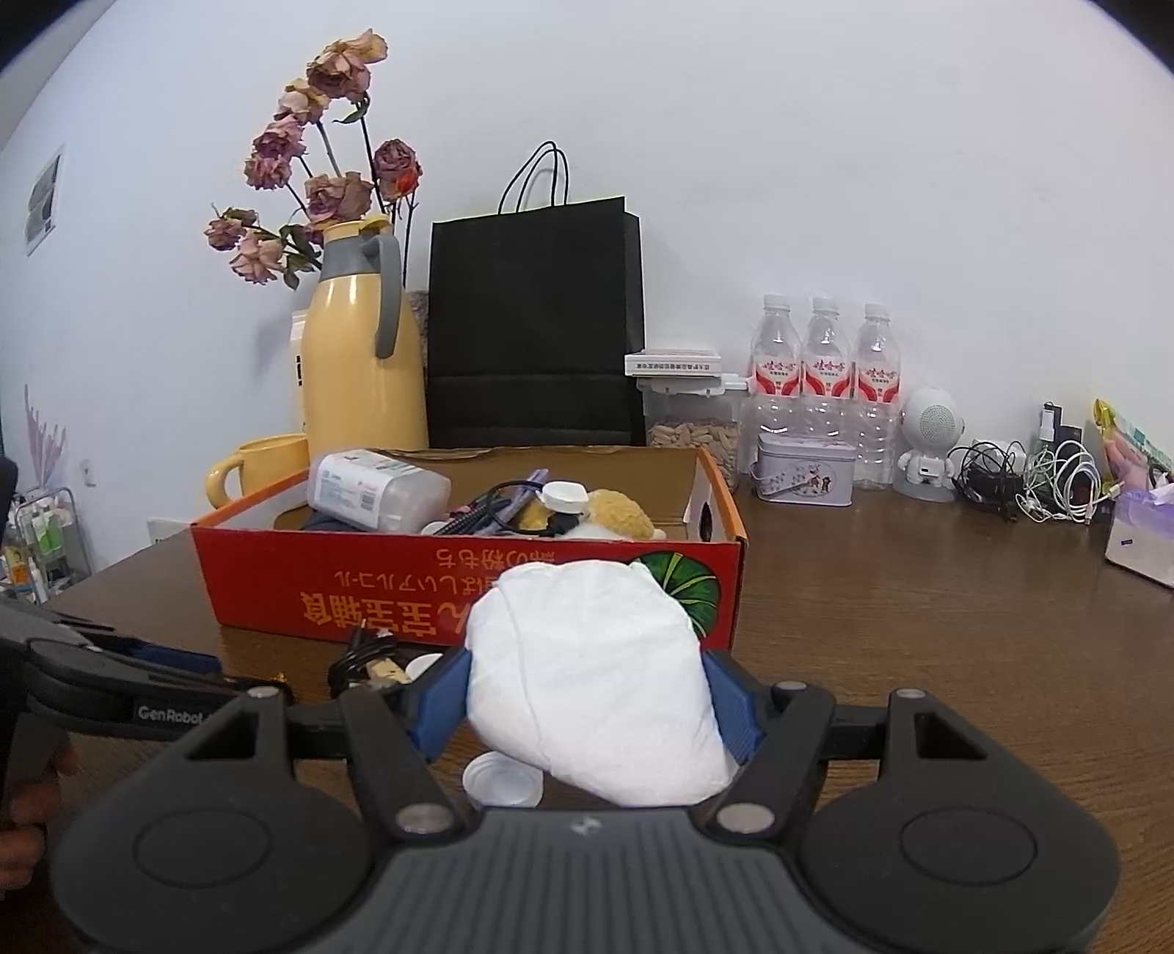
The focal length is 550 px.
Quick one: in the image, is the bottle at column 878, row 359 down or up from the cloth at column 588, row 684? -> up
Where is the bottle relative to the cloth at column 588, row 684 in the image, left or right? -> right
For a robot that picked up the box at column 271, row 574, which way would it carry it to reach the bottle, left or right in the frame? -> right
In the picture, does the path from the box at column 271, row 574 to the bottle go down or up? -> up
